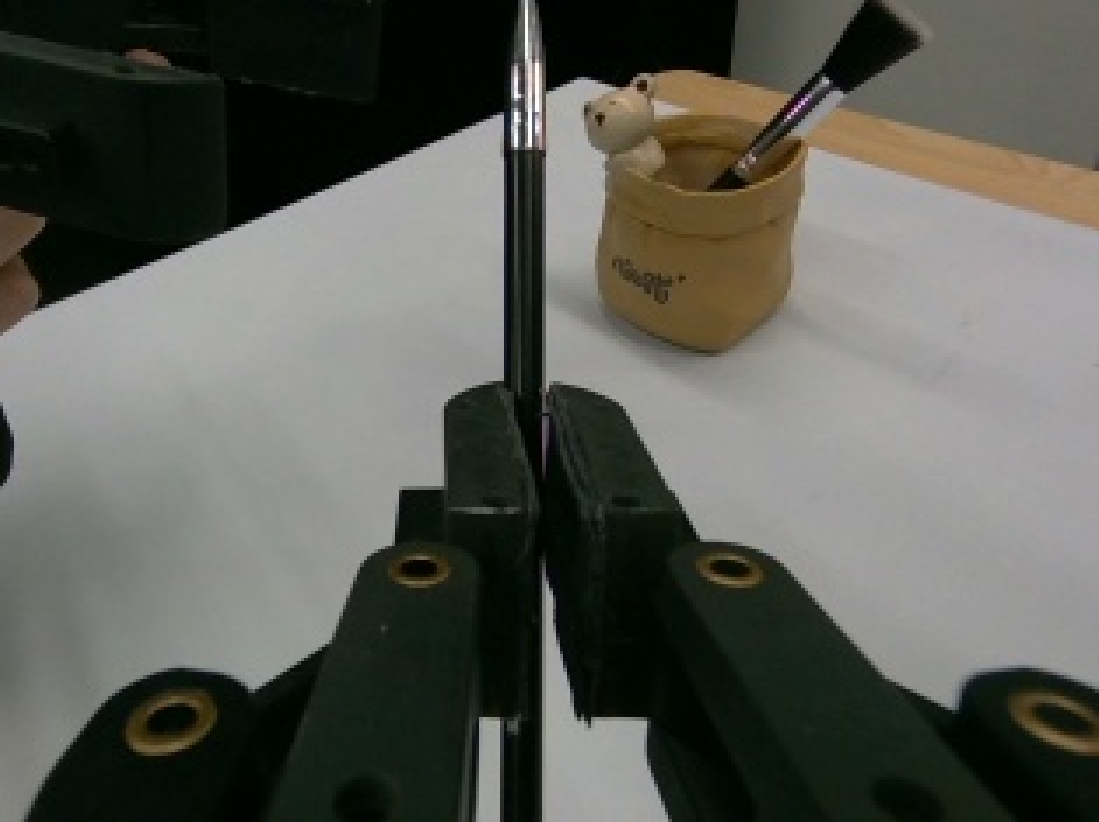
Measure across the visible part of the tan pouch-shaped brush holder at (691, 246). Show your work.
Actual size ≈ 10.1 cm
Edges: (682, 344), (716, 115)
Apparent size = √((716 − 682)² + (344 − 115)²) = 232 px
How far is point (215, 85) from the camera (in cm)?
9.9
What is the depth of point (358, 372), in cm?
36.0
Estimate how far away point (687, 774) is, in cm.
6.8
